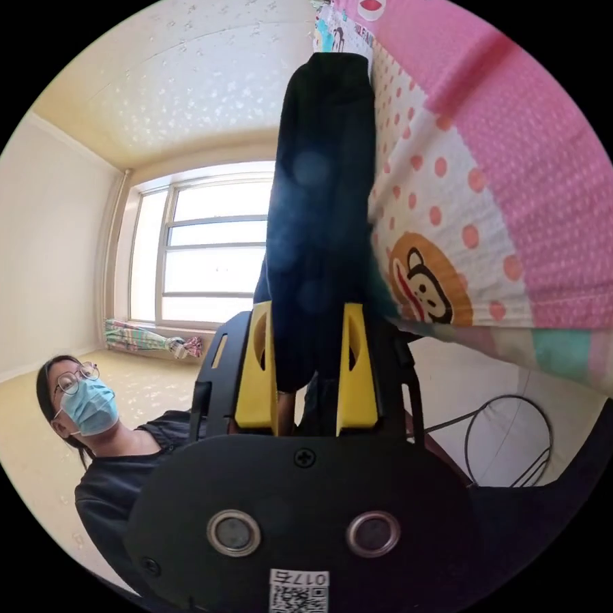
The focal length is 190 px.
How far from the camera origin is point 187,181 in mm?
1780

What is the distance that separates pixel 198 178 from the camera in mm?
1781

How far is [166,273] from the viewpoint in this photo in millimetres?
1894

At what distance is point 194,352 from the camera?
1618 millimetres

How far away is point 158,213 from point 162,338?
160.1cm

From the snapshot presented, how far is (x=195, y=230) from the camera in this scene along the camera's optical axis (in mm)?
1881

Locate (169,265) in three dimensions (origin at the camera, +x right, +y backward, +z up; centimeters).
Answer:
(-161.2, -189.1, 49.1)

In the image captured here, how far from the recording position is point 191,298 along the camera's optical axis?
75.53 inches

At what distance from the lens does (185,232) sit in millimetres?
1878

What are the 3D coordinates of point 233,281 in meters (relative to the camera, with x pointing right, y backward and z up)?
(-0.767, -1.919, 0.261)

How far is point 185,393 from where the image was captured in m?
1.175

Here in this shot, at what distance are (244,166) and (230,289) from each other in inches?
53.37

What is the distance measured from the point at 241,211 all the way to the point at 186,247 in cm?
73.9

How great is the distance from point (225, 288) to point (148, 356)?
1.207 m

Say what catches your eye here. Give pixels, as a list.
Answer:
- window (202, 249)
- black pants (318, 202)
